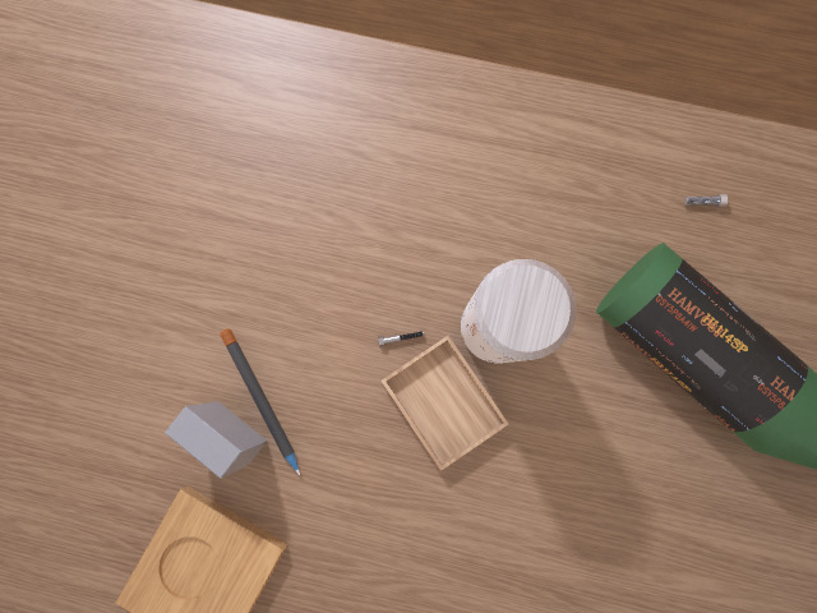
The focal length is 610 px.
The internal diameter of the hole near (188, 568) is 0.042 m.
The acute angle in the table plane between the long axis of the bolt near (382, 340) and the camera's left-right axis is 11 degrees.
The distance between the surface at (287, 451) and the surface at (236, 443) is 0.053 m.
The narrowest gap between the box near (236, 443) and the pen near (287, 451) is 0.006 m.
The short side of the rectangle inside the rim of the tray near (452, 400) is 0.053 m.
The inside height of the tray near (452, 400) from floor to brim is 0.011 m.
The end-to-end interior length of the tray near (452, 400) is 0.070 m.
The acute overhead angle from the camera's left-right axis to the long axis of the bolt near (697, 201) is 0 degrees.
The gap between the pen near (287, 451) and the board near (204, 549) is 0.047 m.
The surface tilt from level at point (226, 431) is 89 degrees.
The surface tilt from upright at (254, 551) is 90 degrees.
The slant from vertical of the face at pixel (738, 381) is 64 degrees.
